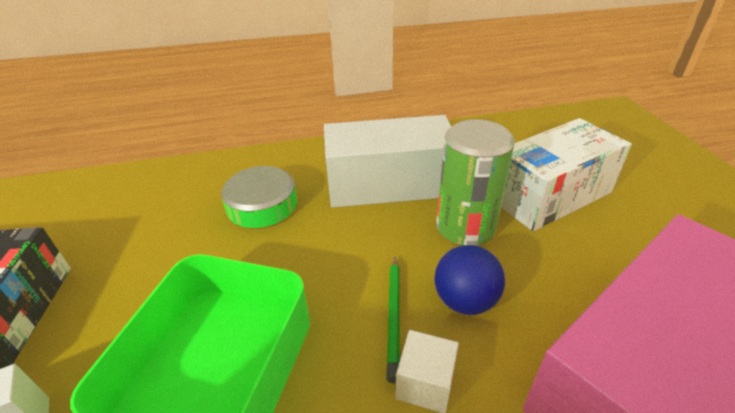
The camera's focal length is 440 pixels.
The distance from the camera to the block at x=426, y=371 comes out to 32 cm.
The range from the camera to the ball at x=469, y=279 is 37 cm.
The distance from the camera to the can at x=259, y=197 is 50 cm.
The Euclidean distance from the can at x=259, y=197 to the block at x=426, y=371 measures 27 cm.
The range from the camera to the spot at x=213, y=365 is 37 cm.
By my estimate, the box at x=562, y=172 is 45 cm from the camera.
